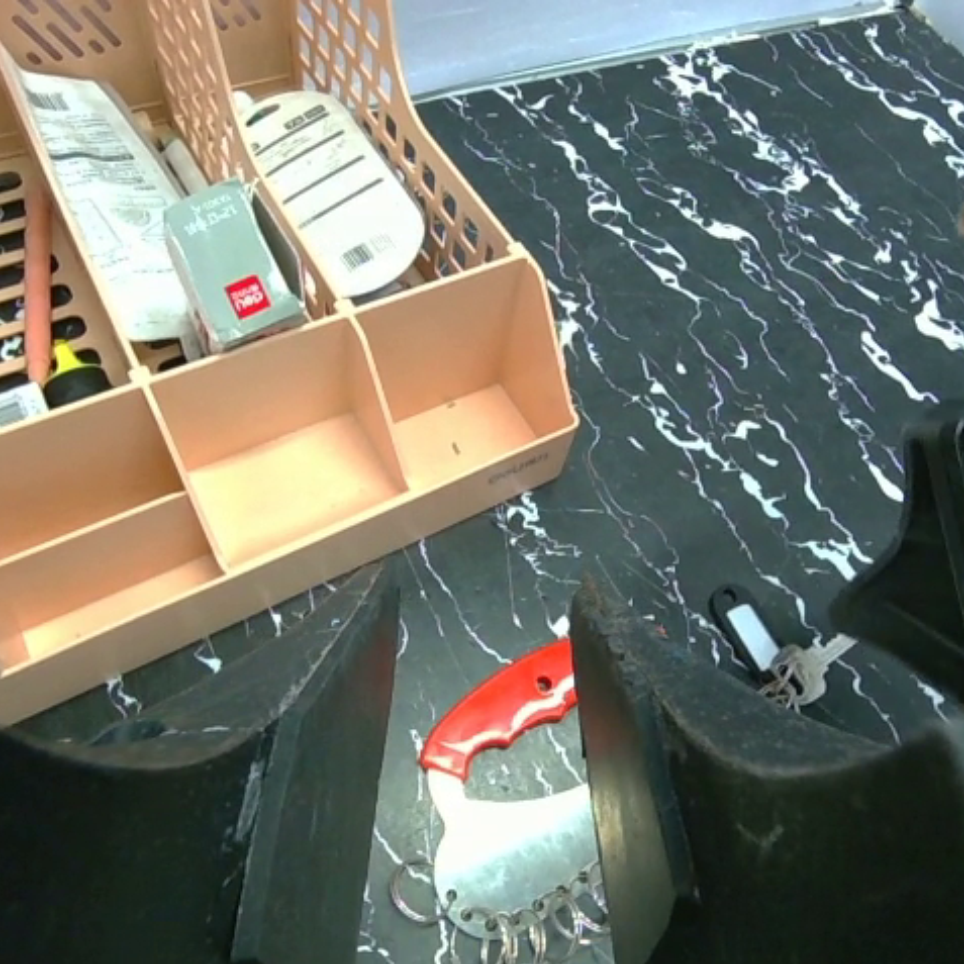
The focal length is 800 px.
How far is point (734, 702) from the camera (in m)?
0.08
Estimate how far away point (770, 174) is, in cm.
52.6
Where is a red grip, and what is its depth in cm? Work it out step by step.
Position in the image: (502, 712)
Endpoints: (483, 684), (517, 739)
Size in the image = sqrt((517 - 483)^2 + (739 - 684)^2) = 65 px
Physical size ≈ 2.6 cm
Distance = focal length * physical size / size in the image = 800 * 2.6 / 65 = 32.0 cm
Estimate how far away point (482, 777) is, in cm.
31.1
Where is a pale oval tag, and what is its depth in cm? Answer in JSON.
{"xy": [328, 178], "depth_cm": 41.4}
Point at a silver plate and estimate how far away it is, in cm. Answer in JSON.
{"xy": [516, 849], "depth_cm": 29.9}
